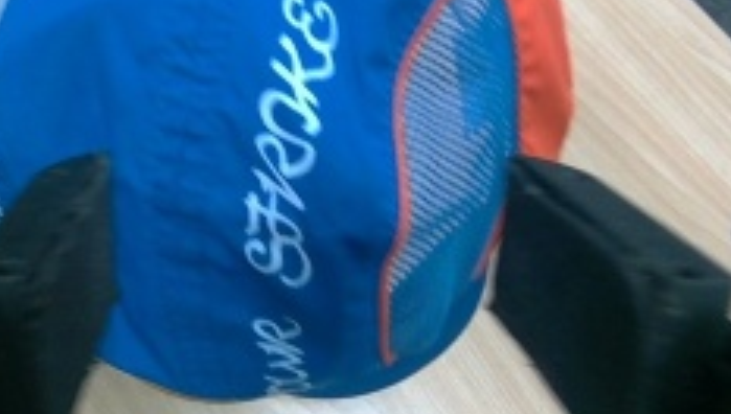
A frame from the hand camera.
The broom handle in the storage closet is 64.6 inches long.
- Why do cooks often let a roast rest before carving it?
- Resting helps the meat keep more of its juices when it is cut.
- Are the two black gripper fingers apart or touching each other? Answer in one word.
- Apart
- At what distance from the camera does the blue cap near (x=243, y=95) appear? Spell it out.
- One hundred twenty-six millimetres.
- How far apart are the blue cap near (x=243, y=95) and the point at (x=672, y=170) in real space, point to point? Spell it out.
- Three hundred seventy-seven millimetres.
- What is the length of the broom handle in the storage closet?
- The broom handle is 64.6 inches long.
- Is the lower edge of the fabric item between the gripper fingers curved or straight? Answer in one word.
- Curved
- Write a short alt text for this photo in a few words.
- Blue cap with lettering between black gripper fingers
